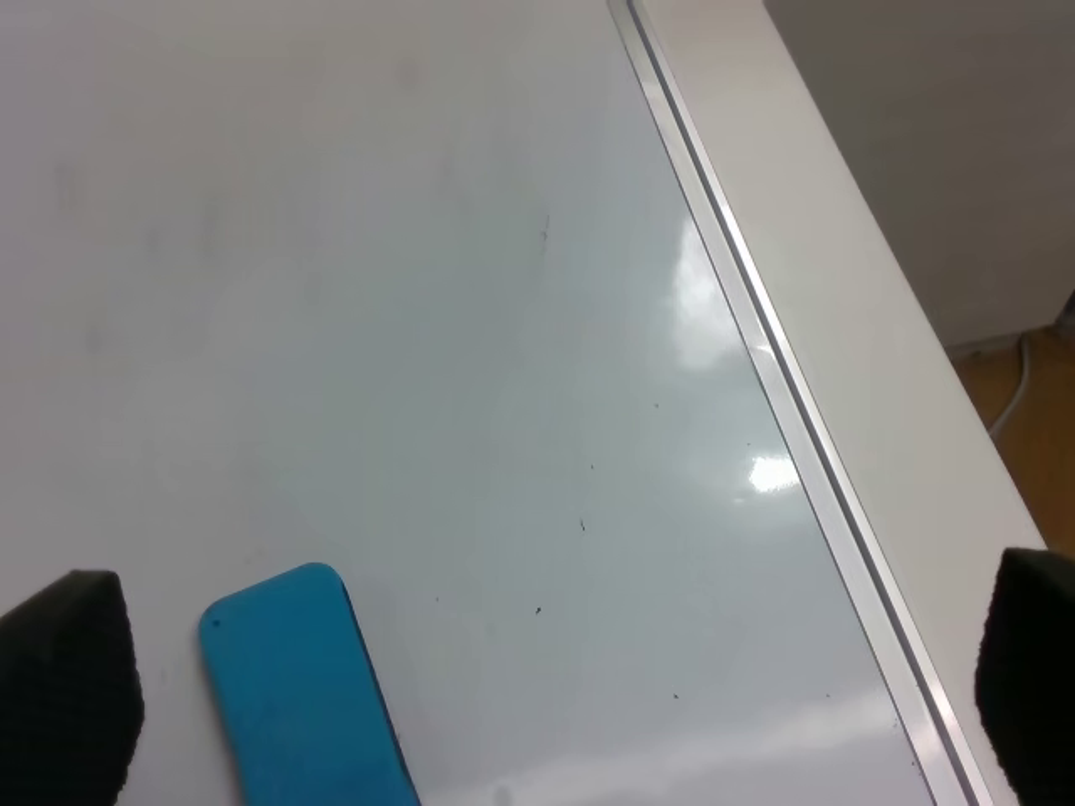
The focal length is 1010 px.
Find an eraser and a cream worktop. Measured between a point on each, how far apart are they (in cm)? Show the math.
Eraser: at (304, 687), depth ≈ 34.2 cm
Cream worktop: at (857, 286), depth ≈ 43.5 cm
Offset across the image ≈ 26.0 cm
Depth offset = 43.5 - 34.2 = 9.3 cm
Distance = √(offset across the image² + depth offset²) = √(26.0² + 9.3²) = 27.6 cm
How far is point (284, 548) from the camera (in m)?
0.378
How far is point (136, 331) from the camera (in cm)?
44.4
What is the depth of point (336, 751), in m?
0.330
